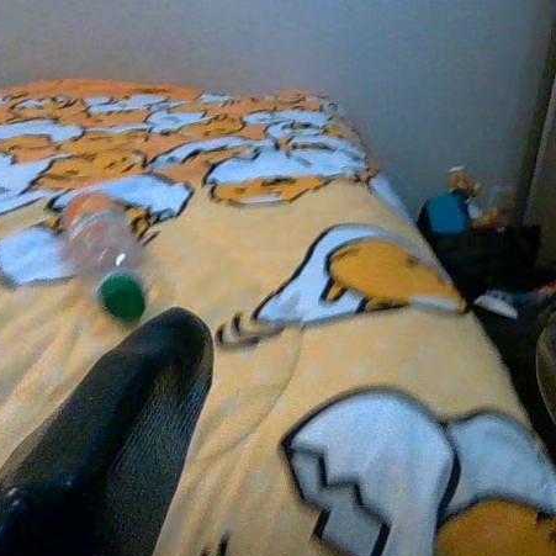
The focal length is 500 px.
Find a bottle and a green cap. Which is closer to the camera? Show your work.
Bottle: at (99, 236), depth ≈ 37.5 cm
Green cap: at (122, 296), depth ≈ 31.6 cm
Comparison: 31.6 < 37.5
Closer to the camera: green cap
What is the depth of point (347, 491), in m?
0.256
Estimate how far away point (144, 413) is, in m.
0.068
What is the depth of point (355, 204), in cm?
51.8
